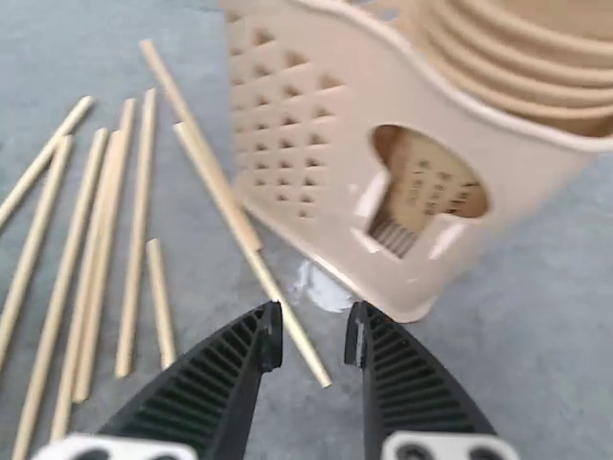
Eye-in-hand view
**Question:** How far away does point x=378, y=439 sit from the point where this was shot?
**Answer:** 0.078 meters.

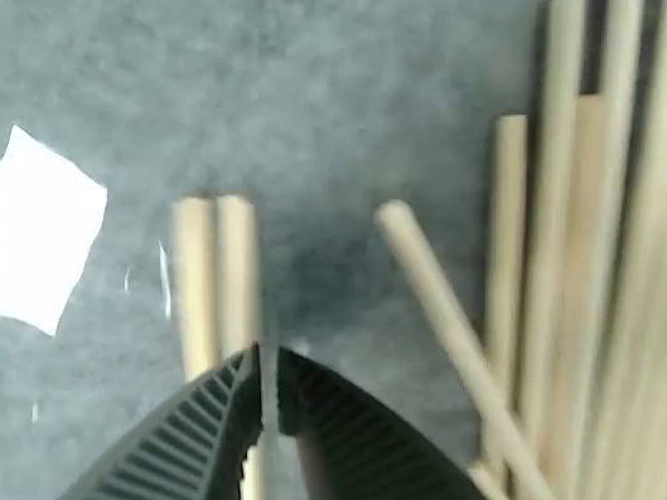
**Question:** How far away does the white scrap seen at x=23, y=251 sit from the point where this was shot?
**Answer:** 0.117 meters.

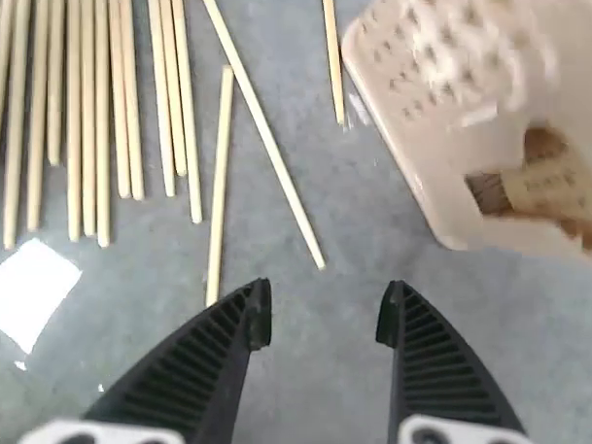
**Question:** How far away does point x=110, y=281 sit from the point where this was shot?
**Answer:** 0.241 meters.

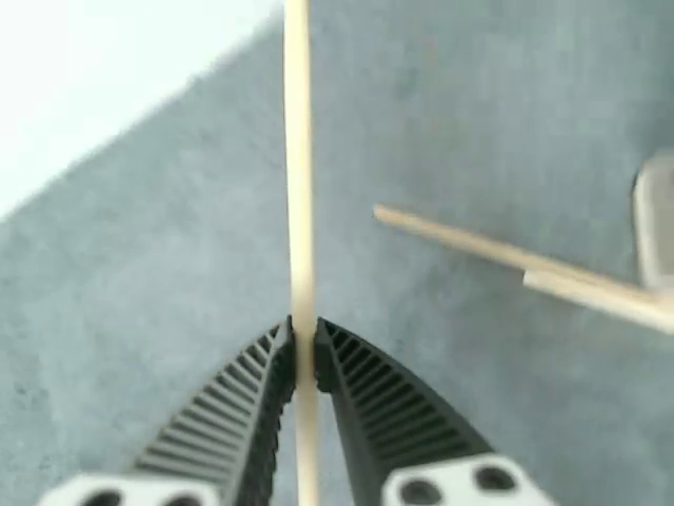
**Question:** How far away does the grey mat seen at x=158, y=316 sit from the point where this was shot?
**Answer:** 0.299 meters.

